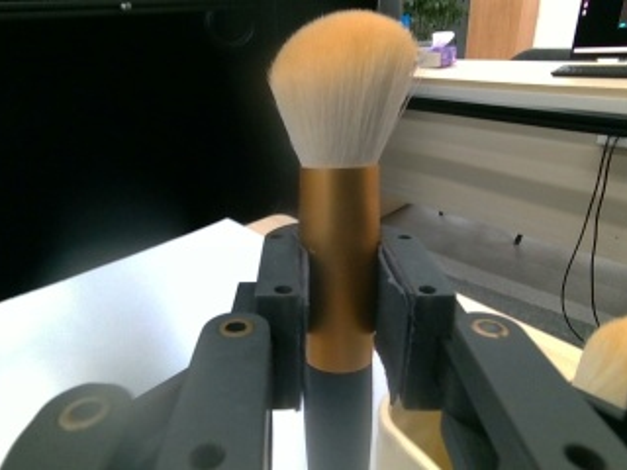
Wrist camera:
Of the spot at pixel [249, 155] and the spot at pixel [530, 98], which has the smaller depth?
The spot at pixel [530, 98] is nearer.
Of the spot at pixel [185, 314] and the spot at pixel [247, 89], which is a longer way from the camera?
The spot at pixel [247, 89] is further.
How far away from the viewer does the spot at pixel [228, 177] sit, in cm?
About 157 centimetres from the camera.
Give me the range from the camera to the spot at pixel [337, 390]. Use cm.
The spot at pixel [337, 390] sits about 9 centimetres away.
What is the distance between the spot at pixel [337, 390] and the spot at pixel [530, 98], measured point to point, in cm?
The distance is about 114 centimetres.
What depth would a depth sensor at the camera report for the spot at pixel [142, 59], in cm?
About 125 centimetres from the camera.
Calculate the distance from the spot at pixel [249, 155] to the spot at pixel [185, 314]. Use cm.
Around 122 centimetres.
